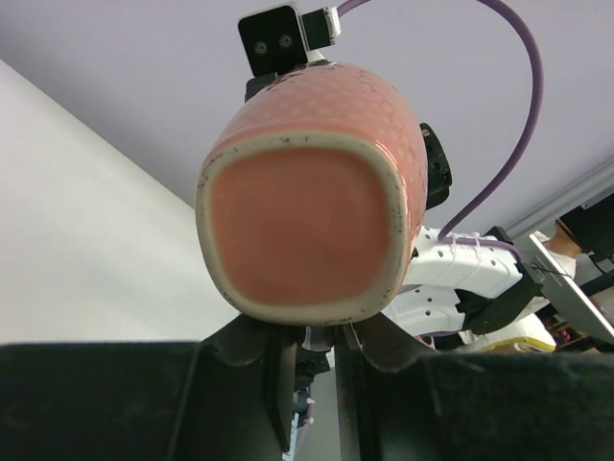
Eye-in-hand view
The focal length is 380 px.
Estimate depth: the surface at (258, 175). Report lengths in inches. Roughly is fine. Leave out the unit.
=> 3
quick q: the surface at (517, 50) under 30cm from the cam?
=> no
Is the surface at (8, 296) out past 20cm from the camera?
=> yes
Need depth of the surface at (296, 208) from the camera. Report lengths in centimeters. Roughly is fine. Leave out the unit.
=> 7
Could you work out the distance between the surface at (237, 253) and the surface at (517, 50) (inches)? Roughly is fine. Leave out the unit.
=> 28
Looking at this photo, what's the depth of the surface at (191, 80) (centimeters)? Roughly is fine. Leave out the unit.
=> 65
